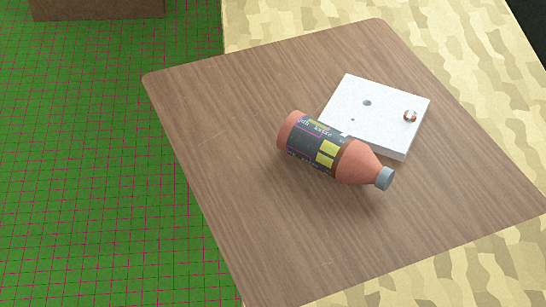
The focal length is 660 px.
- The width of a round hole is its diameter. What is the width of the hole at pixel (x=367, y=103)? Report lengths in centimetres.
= 1.4
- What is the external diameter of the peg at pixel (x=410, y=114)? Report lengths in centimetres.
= 1.9
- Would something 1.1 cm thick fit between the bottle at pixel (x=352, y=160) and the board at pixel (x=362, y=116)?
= Yes.
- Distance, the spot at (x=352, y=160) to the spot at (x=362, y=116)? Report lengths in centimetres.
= 12.9
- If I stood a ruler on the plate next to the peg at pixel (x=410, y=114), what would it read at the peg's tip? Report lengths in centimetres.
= 1.0
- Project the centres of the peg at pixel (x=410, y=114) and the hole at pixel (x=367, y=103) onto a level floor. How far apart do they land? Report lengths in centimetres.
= 6.6
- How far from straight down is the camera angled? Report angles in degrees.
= 43
